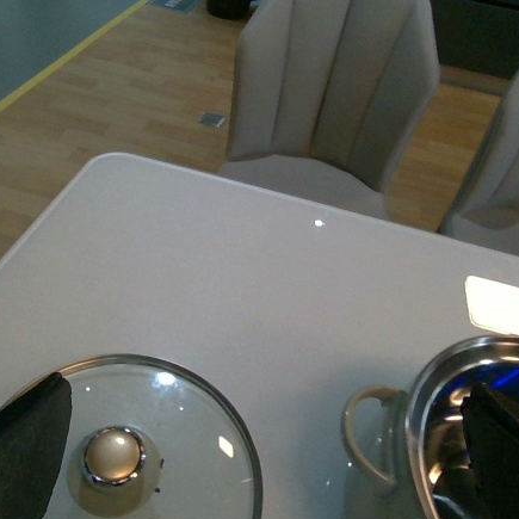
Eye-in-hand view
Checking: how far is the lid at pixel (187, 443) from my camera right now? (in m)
~0.426 m
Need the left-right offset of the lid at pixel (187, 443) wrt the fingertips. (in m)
left 0.038 m
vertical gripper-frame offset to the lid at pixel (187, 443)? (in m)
down 0.260 m
